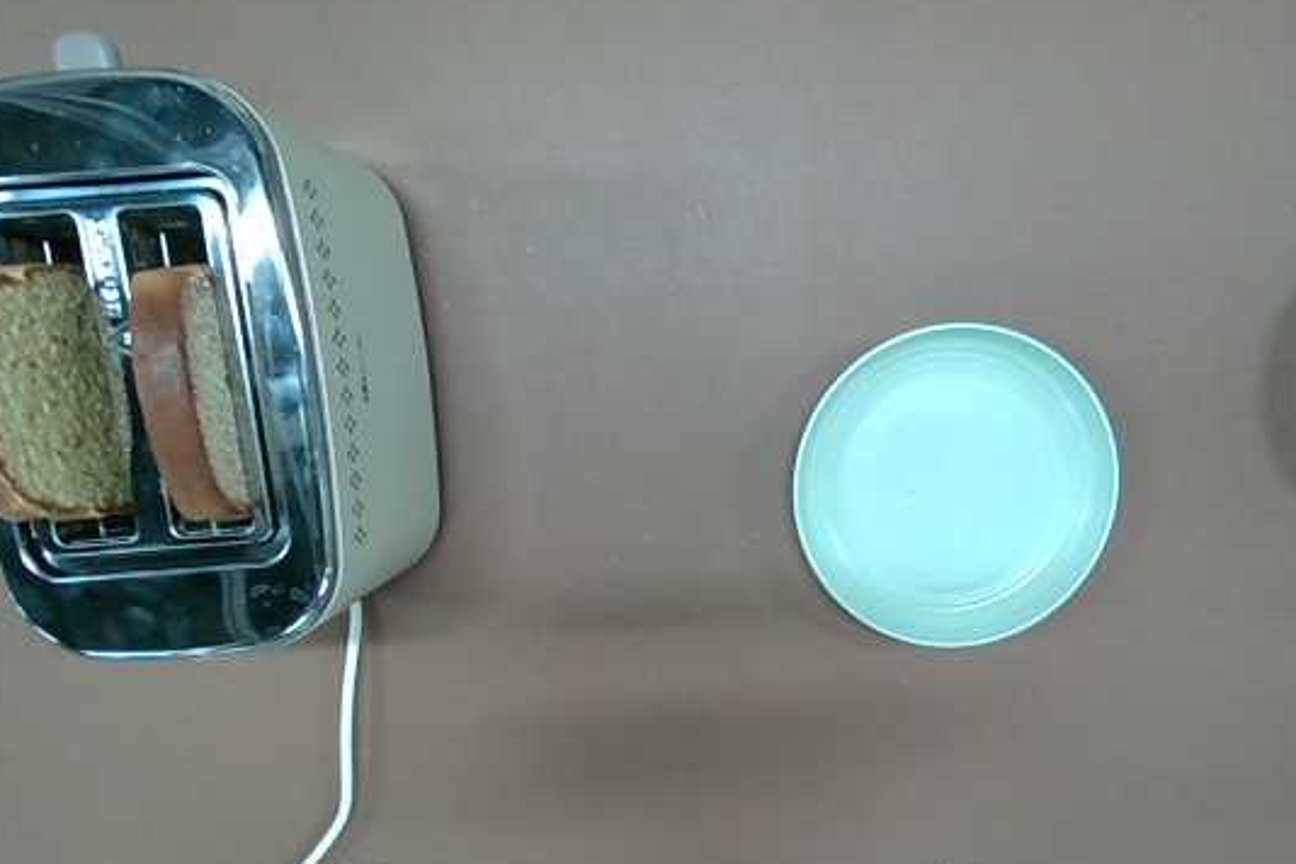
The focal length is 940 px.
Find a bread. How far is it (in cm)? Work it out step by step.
Position in the image: (37, 433)
Opposite edges: (32, 265), (40, 517)
Apparent span = √((40 − 32)² + (517 − 265)²) = 252 px
Physical span ≈ 10.4 cm
Depth = focal length × physical span / apparent span = 940 × 10.4 / 252 = 38.8 cm
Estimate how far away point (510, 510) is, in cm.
59.6
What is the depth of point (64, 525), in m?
0.414
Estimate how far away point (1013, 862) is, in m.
0.642
